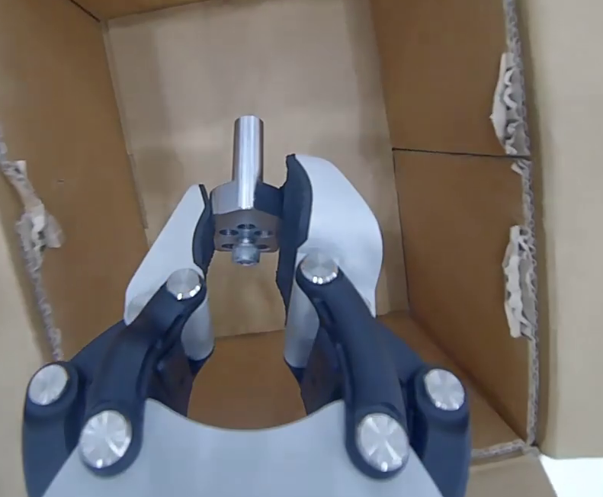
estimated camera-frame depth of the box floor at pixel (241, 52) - 27 cm
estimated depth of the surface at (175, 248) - 10 cm
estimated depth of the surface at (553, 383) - 19 cm
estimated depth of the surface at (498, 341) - 22 cm
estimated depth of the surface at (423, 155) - 26 cm
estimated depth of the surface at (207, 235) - 11 cm
